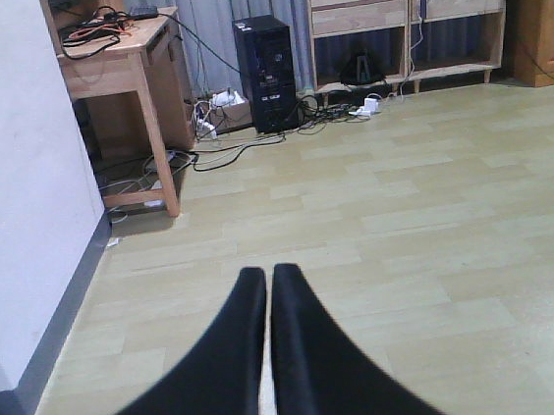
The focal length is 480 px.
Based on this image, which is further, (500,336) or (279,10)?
(279,10)

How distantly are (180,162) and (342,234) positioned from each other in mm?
1170

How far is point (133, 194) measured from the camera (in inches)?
80.44

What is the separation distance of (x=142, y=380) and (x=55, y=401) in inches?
8.99

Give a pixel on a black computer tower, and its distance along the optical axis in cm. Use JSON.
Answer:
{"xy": [265, 72], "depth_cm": 263.6}

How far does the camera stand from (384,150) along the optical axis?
95.41 inches

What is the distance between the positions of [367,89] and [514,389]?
7.637 feet

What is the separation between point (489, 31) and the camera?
3.081 m

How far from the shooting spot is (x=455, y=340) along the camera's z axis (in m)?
1.315

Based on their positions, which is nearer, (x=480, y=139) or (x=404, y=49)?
(x=480, y=139)

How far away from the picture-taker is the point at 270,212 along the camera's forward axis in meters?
2.020

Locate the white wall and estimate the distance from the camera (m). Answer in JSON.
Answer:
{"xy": [14, 158], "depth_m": 1.312}

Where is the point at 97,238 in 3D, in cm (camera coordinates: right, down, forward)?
(-68.4, 11.9, 185.9)

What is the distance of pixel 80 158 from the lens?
1.773 metres

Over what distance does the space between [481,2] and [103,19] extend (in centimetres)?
213.9

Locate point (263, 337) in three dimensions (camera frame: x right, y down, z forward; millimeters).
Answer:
(-2, 23, 90)

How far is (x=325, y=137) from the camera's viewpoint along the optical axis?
2665 mm

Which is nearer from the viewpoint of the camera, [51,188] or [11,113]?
[11,113]

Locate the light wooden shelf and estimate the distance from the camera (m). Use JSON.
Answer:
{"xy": [408, 11], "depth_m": 2.835}

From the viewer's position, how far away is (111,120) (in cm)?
265.9

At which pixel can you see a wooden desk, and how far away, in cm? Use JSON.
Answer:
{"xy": [114, 61], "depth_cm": 175.1}
